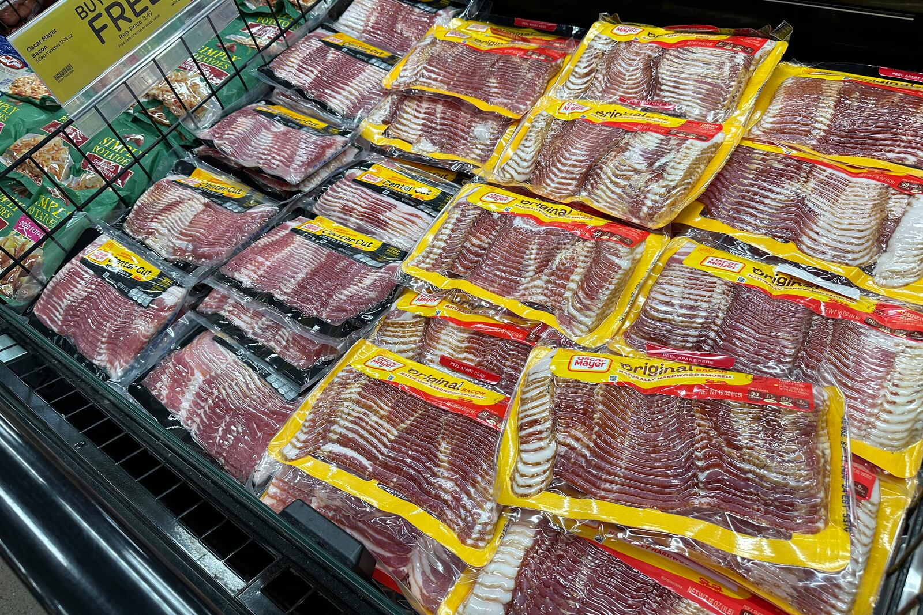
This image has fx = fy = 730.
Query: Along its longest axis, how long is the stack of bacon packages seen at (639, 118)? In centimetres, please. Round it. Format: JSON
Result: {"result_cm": 37}
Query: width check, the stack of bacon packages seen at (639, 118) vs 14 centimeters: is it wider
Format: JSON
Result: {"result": true}
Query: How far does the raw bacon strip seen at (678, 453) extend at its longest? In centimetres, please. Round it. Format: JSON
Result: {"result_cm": 25}
